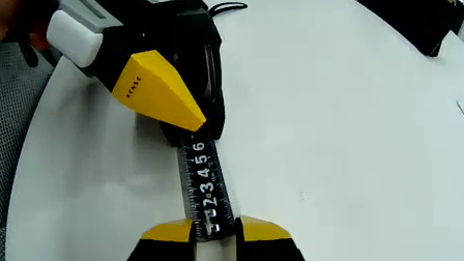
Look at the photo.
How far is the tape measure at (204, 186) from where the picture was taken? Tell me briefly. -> The camera is 12 centimeters from the tape measure at (204, 186).
